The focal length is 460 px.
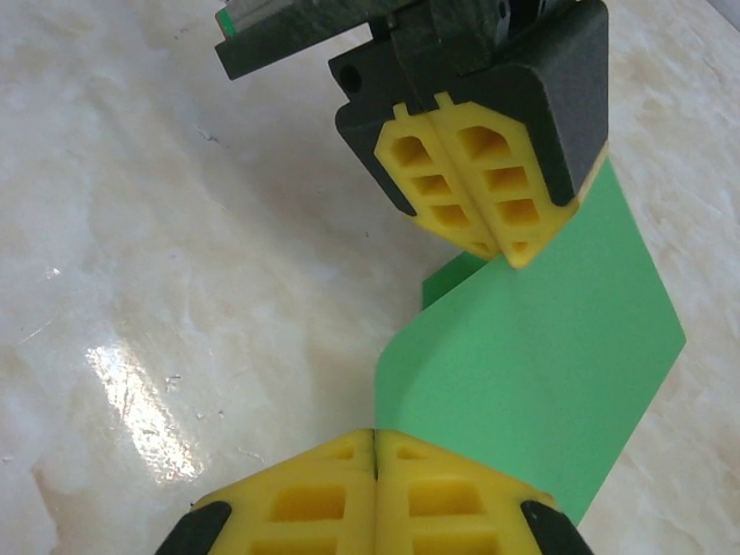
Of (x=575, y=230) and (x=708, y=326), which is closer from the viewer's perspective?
(x=575, y=230)

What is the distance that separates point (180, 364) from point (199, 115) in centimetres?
10.0

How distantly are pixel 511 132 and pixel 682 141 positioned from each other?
28.3 centimetres

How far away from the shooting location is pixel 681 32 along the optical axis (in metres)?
0.384

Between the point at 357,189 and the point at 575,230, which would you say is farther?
the point at 357,189

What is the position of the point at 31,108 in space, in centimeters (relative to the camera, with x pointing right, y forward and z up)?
(-11.6, 15.5, 6.0)

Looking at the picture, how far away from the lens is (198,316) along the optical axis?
143 millimetres

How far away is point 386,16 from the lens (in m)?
0.086

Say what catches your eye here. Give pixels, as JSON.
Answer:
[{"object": "paper", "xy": [544, 370]}]

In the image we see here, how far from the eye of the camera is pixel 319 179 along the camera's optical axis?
0.602 ft

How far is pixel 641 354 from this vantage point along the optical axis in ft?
0.609

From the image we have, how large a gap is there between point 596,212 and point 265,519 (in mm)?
165

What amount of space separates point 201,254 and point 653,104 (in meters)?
0.318

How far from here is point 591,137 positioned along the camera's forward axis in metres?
0.105

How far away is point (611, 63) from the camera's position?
0.316m

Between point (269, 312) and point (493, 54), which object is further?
point (269, 312)

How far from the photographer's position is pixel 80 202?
0.146m

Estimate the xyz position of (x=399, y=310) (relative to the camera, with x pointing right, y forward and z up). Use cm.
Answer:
(1.1, 16.9, -1.0)
